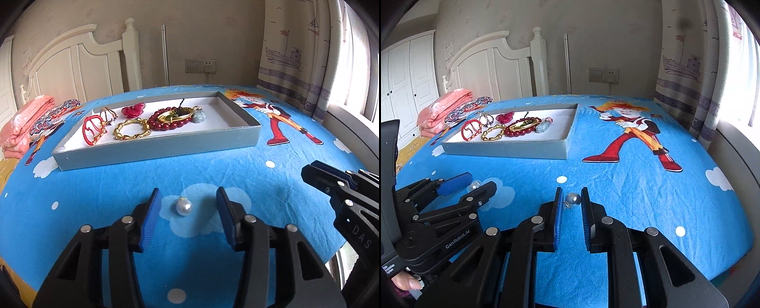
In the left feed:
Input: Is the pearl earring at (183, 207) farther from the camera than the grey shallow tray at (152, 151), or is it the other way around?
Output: the grey shallow tray
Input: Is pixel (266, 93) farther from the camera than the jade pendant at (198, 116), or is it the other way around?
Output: pixel (266, 93)
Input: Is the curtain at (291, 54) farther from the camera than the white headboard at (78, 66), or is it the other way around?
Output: the white headboard
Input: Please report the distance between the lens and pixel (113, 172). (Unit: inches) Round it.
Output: ~6 in
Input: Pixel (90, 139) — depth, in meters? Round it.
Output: ~0.22 m
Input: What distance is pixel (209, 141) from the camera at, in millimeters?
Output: ~168 mm
